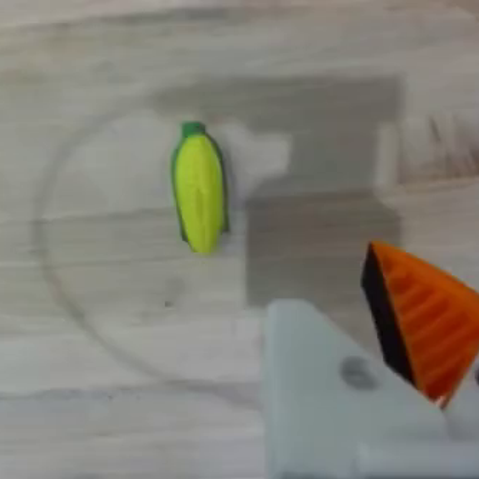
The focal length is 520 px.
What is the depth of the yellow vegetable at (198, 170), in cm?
36.0
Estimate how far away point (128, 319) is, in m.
0.405
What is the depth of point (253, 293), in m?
0.398
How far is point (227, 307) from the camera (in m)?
0.399
